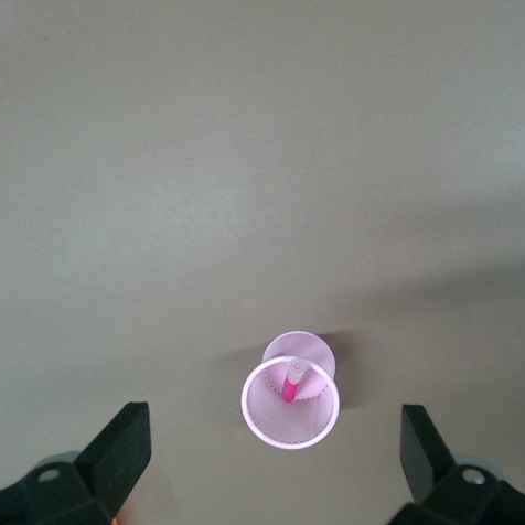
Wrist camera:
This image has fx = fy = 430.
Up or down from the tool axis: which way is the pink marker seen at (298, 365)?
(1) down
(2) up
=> 1
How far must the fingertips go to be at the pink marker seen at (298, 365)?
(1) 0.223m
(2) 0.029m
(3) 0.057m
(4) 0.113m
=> 1
